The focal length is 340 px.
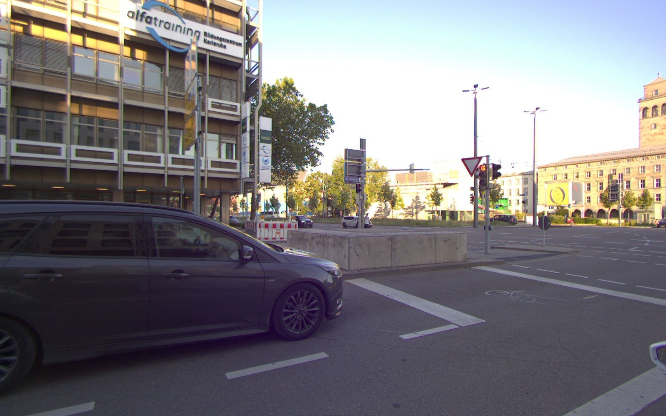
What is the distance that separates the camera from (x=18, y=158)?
18.2 metres

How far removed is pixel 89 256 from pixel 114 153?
21.4 m

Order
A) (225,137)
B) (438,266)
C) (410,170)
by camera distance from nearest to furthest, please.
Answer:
(438,266), (225,137), (410,170)

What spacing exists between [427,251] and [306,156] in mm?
27819

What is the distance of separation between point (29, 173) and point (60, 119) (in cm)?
345

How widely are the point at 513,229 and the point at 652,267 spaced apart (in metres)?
18.9

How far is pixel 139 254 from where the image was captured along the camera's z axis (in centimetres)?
312

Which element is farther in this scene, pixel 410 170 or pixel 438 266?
pixel 410 170

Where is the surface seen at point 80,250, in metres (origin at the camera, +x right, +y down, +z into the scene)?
(-2.18, 0.33, 2.93)

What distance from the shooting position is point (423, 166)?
32298 mm

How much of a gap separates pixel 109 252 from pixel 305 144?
33.3 meters

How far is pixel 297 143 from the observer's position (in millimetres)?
33253

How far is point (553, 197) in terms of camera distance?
2841 inches

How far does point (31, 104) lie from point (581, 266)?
2685 cm

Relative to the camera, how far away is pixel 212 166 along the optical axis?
23.9 meters

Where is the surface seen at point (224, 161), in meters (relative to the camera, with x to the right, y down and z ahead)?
(-8.23, -3.53, 25.34)

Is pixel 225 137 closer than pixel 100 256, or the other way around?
pixel 100 256

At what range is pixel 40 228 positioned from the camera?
9.31ft

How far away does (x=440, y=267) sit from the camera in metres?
8.55

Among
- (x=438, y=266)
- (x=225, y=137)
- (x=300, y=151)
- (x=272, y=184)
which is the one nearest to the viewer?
(x=438, y=266)

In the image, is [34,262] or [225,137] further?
[225,137]

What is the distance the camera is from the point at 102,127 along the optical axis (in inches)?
959

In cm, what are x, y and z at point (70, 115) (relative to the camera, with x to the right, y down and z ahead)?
(-1591, -549, 2052)
